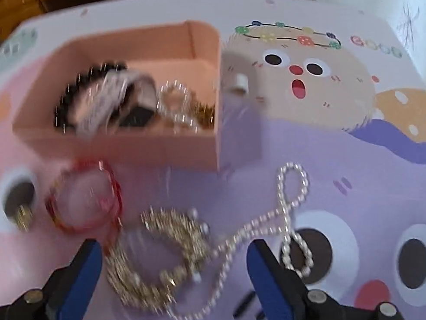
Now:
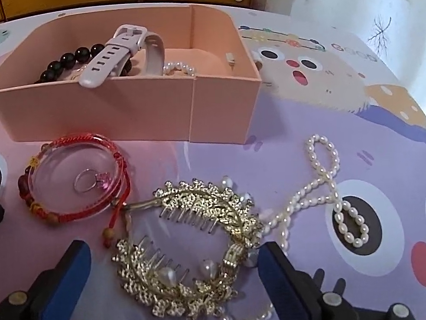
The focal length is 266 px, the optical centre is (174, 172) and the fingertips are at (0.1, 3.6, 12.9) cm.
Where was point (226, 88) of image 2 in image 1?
[189, 140]
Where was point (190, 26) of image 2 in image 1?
[190, 40]
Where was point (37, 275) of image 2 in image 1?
[51, 273]
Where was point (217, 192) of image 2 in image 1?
[181, 220]
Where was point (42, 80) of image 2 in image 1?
[55, 119]
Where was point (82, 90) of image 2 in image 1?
[81, 140]
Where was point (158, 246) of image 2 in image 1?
[135, 255]
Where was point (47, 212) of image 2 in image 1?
[65, 227]
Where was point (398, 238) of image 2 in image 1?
[348, 274]
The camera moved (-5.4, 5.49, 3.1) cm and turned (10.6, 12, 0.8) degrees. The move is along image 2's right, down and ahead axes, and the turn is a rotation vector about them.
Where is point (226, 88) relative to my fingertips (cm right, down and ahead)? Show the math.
In image 1: (189, 140)
Lens distortion: small
With the camera's turn undone = (189, 140) rotated by (-10.6, -12, -0.8) degrees = (133, 190)
Disparity in y = 190 - 88 = 102 px
Pixels from centre = 190 - 172 = 18 px
Depth = (focal length * move down - pixels from centre * move ahead) / disparity = (266 * 5.49 - 18 * 3.1) / 102 = (1460.34 - 55.8) / 102 = 1404.54 / 102 = 13.8 cm
Right of the camera ~ 2.8 cm
Down from the camera ~ -4.5 cm
From the fingertips = (right, down, depth) - fingertips = (2.8, -4.5, 13.8) - (0.1, 3.6, 12.9) = (2.7, -8.1, 0.9) cm
If I closed now, would that point be between the fingertips? no
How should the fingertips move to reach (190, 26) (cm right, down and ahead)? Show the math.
In image 1: (190, 40)
Lens distortion: too large to triangulate
Estimated depth ~ 22.2 cm
Right of the camera ~ 1.5 cm
Down from the camera ~ -13.7 cm
From the fingertips = (right, down, depth) - fingertips = (1.5, -13.7, 22.2) - (0.1, 3.6, 12.9) = (1.4, -17.3, 9.3) cm
If I closed now, would that point be between the fingertips? no
